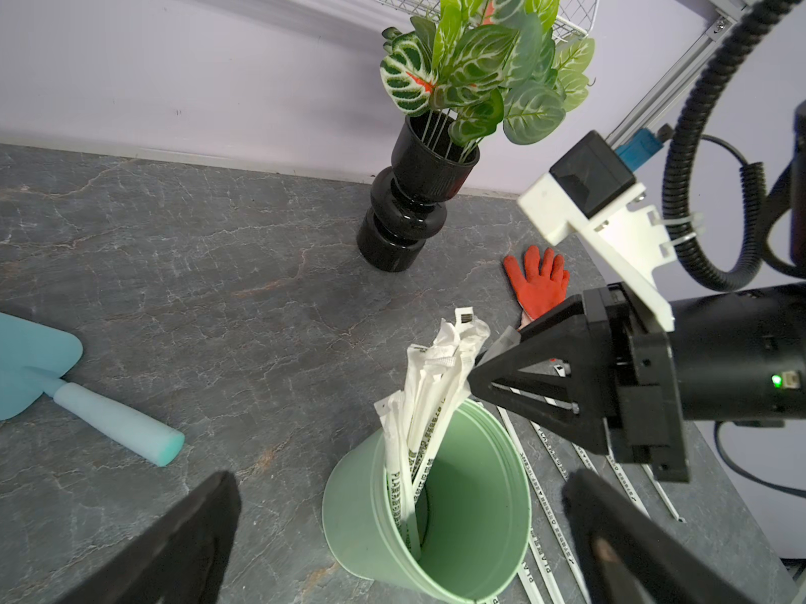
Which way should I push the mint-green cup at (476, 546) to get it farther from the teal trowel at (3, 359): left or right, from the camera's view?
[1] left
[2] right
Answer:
2
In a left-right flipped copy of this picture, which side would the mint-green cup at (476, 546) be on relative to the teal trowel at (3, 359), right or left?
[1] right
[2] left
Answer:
2
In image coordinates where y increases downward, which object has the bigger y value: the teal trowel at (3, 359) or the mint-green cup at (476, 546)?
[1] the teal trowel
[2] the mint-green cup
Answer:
2
